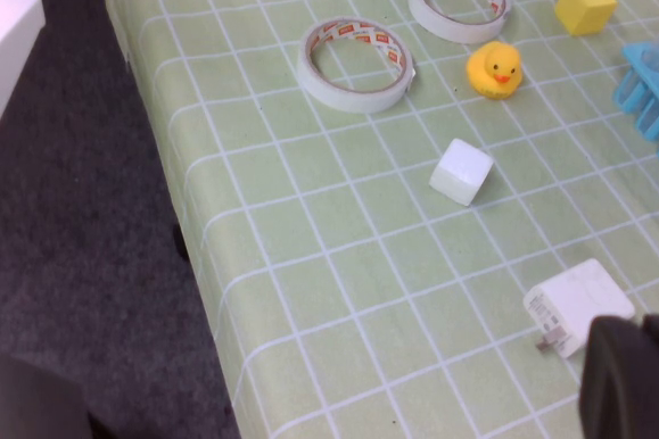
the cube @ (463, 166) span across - 1.3 inches.
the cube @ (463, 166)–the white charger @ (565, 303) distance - 4.6 inches.
